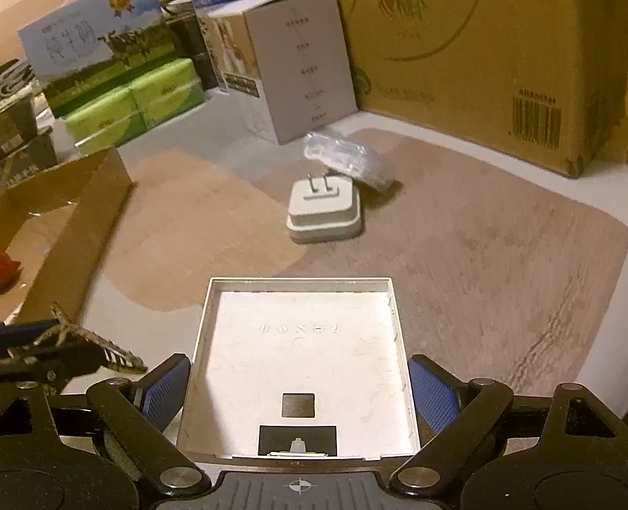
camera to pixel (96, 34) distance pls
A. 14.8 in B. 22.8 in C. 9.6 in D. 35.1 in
B
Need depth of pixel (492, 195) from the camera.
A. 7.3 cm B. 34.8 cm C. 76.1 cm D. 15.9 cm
B
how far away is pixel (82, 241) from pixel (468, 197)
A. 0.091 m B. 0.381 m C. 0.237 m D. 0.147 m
B
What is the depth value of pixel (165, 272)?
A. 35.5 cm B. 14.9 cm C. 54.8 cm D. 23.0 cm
A
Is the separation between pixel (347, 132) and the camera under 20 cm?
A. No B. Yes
A
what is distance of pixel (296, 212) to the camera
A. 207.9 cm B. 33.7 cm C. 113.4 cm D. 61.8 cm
B
